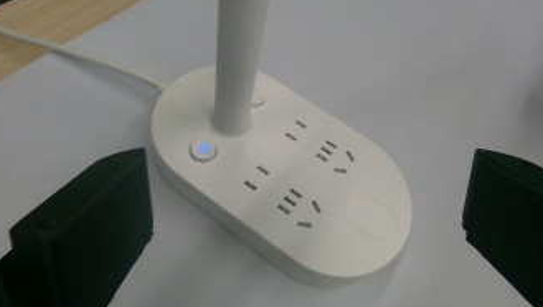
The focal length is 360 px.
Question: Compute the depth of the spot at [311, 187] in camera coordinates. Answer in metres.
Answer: Close to 0.217 m.

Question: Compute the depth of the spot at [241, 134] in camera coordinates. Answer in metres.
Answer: Close to 0.226 m.

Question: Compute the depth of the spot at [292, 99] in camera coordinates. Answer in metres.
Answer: Close to 0.247 m.

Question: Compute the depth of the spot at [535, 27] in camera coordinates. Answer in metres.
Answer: Close to 0.391 m.

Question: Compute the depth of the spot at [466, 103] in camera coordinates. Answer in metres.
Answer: Close to 0.316 m.

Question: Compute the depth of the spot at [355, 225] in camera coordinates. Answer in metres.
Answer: Close to 0.209 m.

